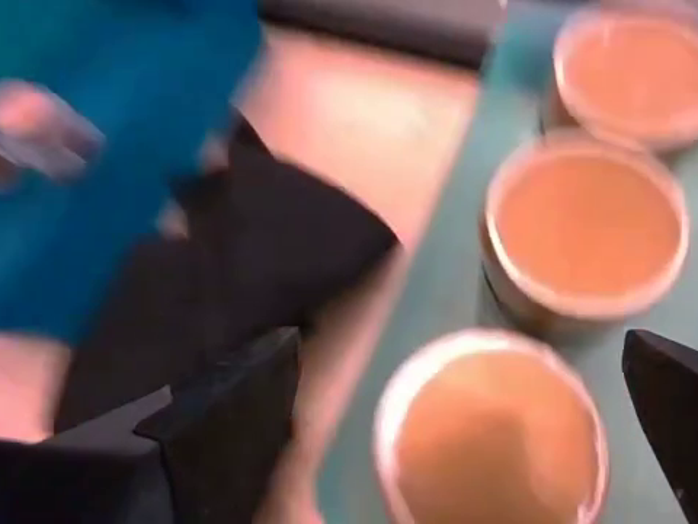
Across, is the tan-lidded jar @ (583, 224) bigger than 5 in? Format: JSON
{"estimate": false}
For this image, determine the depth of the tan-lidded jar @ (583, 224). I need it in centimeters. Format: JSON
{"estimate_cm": 13.4}
